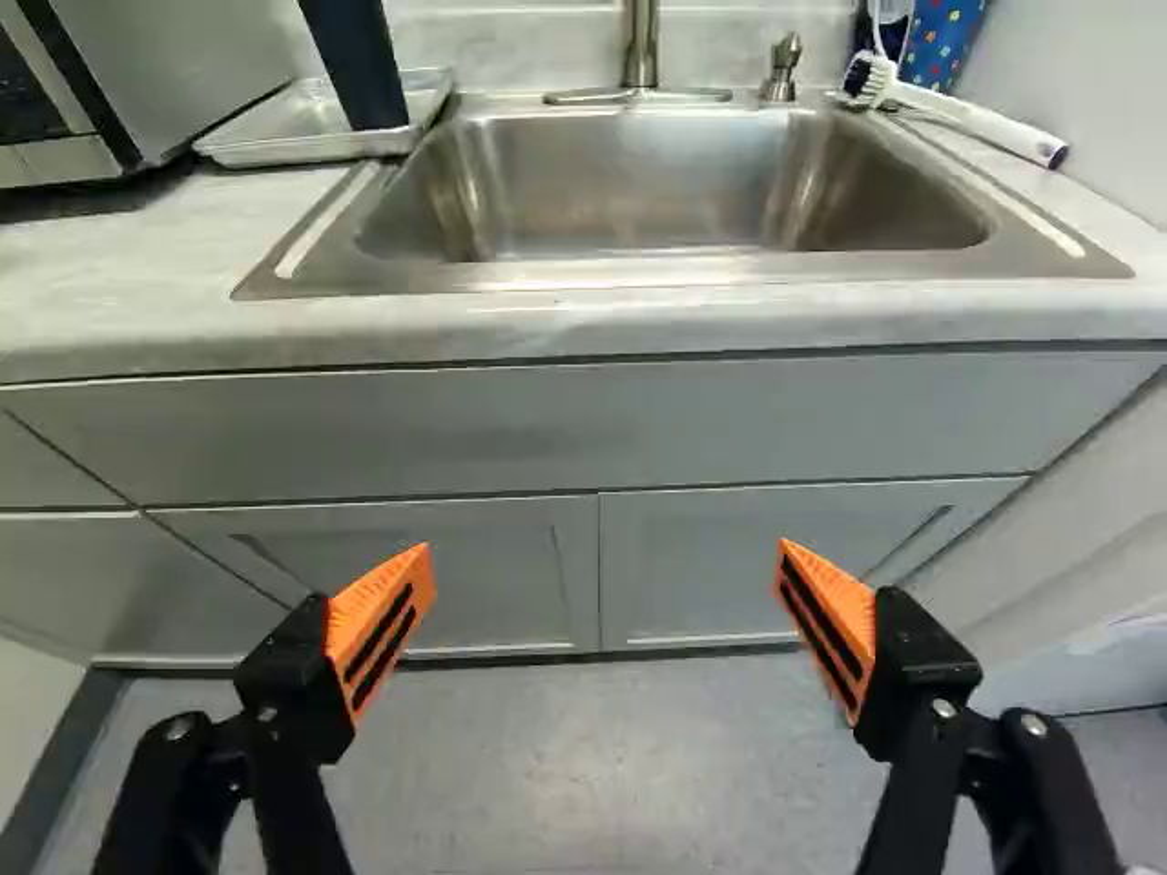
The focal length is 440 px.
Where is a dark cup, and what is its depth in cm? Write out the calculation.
Position in the image: (356, 62)
Endpoints: (327, 70), (392, 51)
Apparent size = sqrt((392 - 327)^2 + (70 - 51)^2) = 68 px
Real size ≈ 7.2 cm
Distance = focal length * real size / apparent size = 440 * 7.2 / 68 = 46.6 cm
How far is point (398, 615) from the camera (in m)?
0.154
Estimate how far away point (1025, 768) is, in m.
0.091
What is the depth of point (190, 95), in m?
0.434
